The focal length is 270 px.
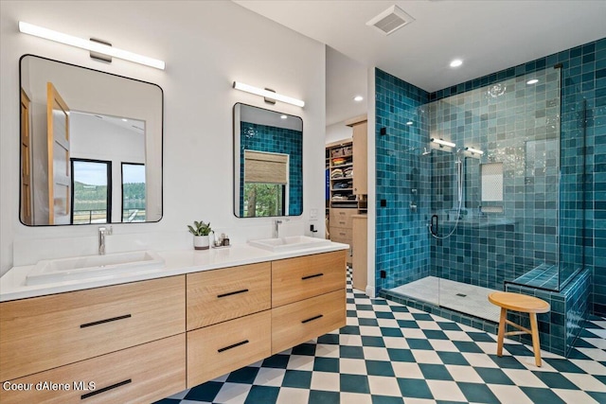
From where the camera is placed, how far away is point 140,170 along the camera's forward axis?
182 centimetres

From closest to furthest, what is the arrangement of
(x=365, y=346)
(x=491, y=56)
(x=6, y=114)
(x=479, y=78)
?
(x=6, y=114) → (x=365, y=346) → (x=491, y=56) → (x=479, y=78)

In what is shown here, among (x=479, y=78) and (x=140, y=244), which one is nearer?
(x=140, y=244)

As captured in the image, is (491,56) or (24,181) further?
(491,56)

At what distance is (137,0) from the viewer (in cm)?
181

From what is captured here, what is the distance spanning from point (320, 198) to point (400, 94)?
6.31ft

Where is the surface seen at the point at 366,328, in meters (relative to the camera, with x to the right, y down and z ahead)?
(0.60, 1.19, 2.53)

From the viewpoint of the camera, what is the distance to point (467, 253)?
360 cm

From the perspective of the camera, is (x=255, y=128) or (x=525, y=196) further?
(x=525, y=196)

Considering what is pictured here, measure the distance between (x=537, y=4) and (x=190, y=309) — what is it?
11.0 ft

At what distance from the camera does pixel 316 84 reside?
2.78m

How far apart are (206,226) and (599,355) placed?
3151mm

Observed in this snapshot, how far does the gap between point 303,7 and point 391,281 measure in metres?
3.06

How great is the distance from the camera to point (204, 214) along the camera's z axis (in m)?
2.09

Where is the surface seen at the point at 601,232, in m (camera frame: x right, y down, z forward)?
(3.08, 0.31, 2.79)

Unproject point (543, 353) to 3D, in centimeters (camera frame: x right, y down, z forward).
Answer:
(188, 118, 212)

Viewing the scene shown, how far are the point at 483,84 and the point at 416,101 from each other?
0.81 m

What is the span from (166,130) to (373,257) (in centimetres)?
254

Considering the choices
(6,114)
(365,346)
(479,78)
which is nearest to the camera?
(6,114)

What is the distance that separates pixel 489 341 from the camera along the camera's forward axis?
2312 mm

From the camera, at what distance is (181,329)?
4.70 feet

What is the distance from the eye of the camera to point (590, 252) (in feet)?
9.43

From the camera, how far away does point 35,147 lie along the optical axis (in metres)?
1.50
